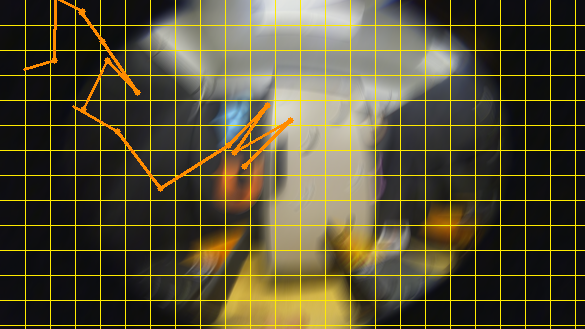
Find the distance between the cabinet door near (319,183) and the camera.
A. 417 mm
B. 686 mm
A

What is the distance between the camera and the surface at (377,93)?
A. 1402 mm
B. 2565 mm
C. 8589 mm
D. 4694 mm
A

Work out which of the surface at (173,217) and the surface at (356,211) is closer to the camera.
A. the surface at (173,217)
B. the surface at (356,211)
B

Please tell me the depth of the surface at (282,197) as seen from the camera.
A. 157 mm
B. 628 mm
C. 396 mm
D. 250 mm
C

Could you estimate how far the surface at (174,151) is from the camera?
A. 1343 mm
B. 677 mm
B

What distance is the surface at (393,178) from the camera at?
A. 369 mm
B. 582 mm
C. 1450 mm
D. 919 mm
D

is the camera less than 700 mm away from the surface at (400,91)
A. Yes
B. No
B

